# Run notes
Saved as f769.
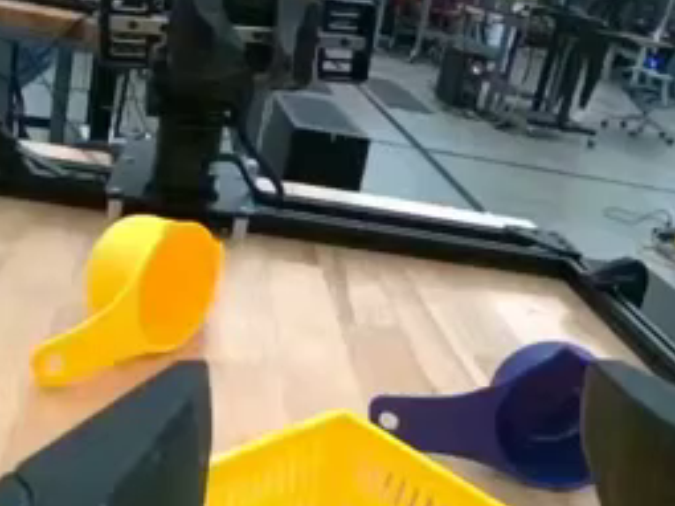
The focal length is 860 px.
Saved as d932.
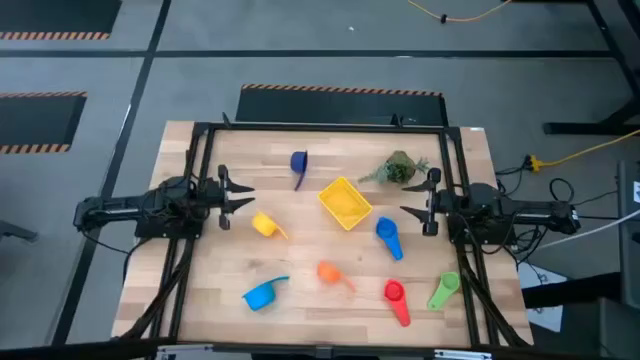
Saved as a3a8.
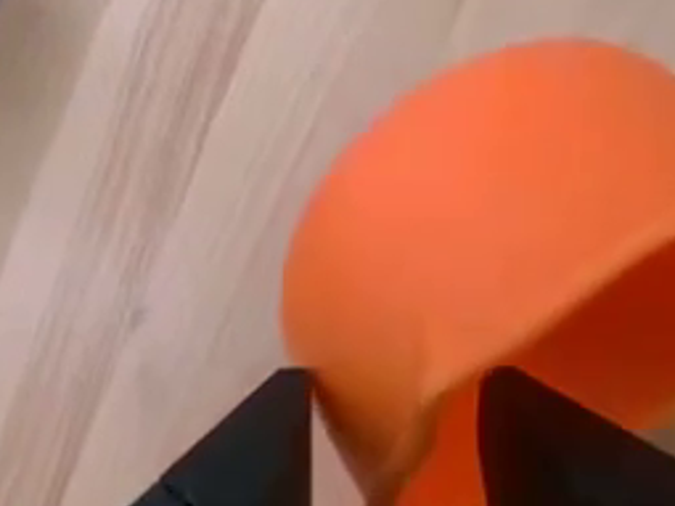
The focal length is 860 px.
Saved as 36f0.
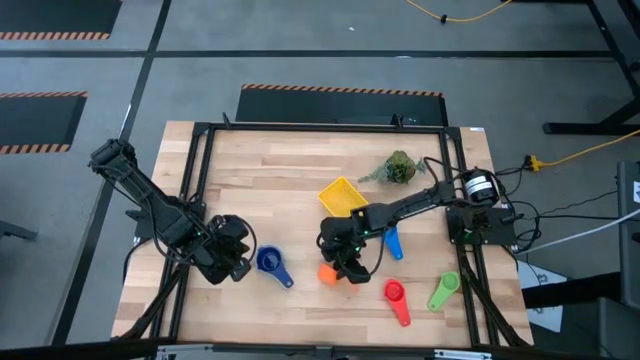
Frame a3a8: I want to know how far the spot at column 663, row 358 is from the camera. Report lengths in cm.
13cm
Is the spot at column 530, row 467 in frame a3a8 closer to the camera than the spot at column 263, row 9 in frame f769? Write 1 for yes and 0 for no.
1
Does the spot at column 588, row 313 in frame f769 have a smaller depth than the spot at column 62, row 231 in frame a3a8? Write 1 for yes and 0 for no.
0
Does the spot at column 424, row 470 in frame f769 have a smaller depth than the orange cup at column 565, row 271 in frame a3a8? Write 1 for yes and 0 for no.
0
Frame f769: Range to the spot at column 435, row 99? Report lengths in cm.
540cm
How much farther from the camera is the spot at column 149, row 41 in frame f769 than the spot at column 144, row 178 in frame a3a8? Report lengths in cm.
36cm
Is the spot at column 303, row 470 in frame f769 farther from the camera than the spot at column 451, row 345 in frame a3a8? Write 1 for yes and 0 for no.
1
